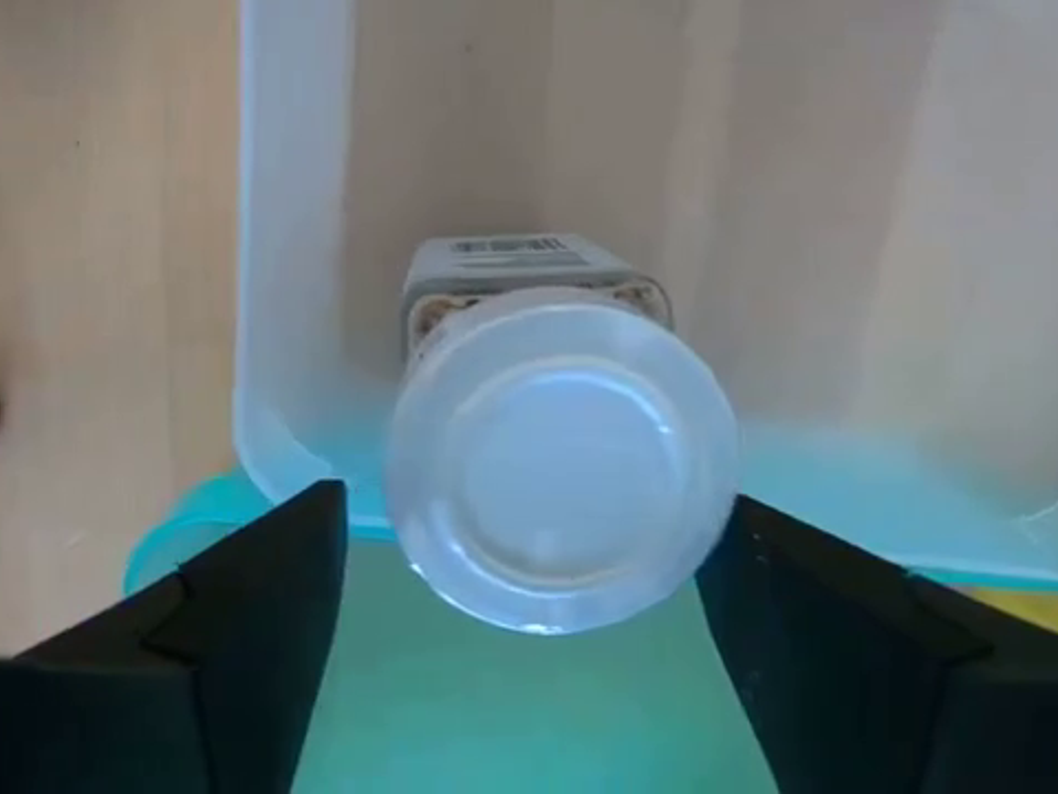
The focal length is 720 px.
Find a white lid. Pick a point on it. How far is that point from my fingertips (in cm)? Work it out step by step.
Where the fingertips would meet: at (527, 514), depth ≈ 10.9 cm
White lid: at (560, 448), depth ≈ 8.7 cm
Forward = object depth - fingertip depth = 8.7 - 10.9 = -2.2 cm
Right of the fingertips ≈ 0.2 cm
Down from the fingertips ≈ -1.2 cm
Straight-line distance = √(forward² + right² + down²) = √((-2.2)² + 0.2² + (-1.2)²) = 2.5 cm
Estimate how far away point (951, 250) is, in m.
0.190
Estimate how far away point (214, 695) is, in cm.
6.2
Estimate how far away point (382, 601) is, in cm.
21.8
